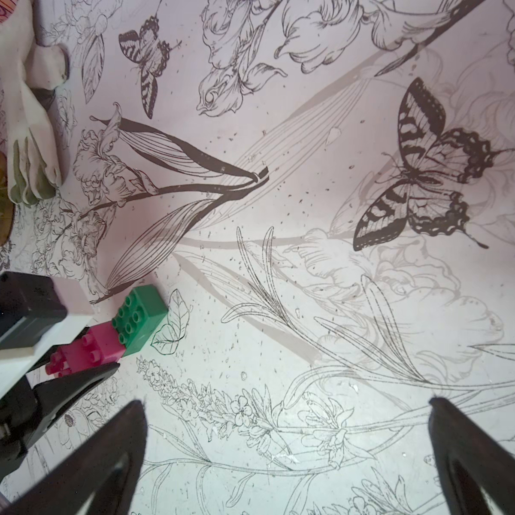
Along the line the hand is pointing, how far ahead of the fingertips does the green lego brick lie?
6 in
Does the green lego brick lie left or right of the jaws?
Left
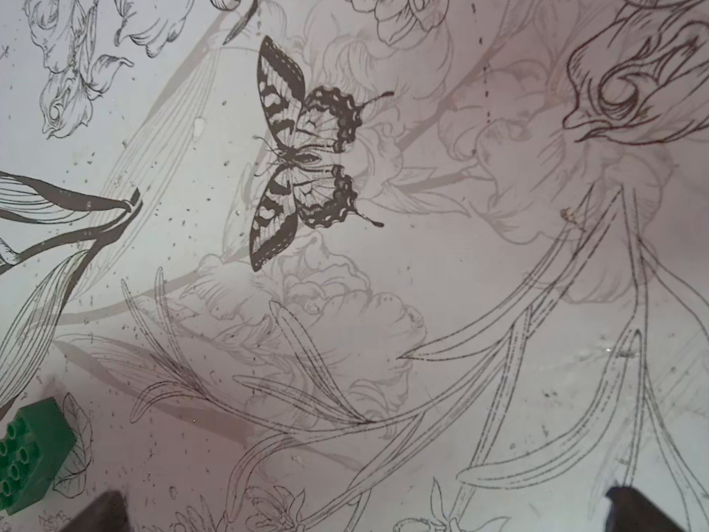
Along the line the hand is pointing, how far ahead of the fingertips does the green brick lie?
5 in
Does the green brick lie left or right of the jaws?
Left
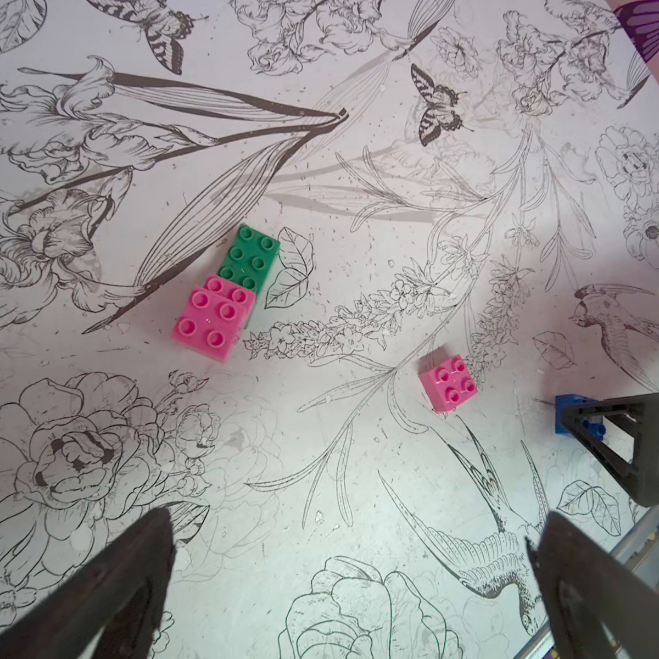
Along the line the hand is pointing, how far ahead of the fingertips does the green brick at (255, 248) lie?
8 in
Does the pink brick at (448, 383) lie left or right of the jaws?
Right
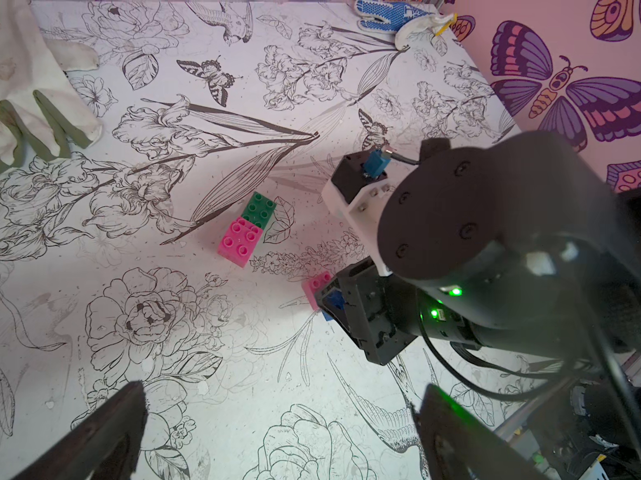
Along the line the hand is pointing, how far ahead of the fingertips does the pink brick at (240, 239) lie?
7 in
Does the pink brick at (240, 239) lie left or right of the jaws?
Left
